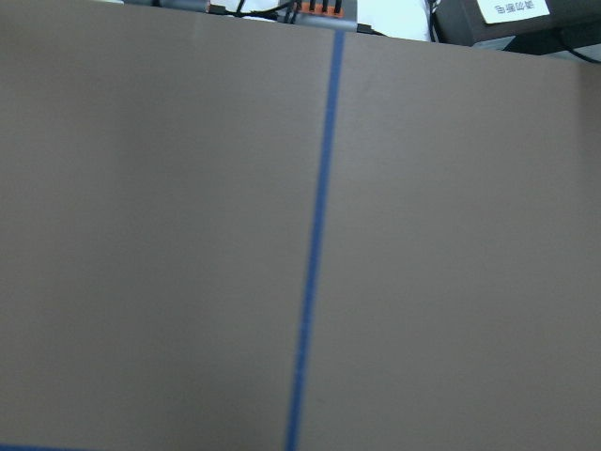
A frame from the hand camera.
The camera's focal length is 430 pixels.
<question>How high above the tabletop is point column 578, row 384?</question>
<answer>about 0.0 centimetres</answer>
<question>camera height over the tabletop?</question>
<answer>about 38.1 centimetres</answer>
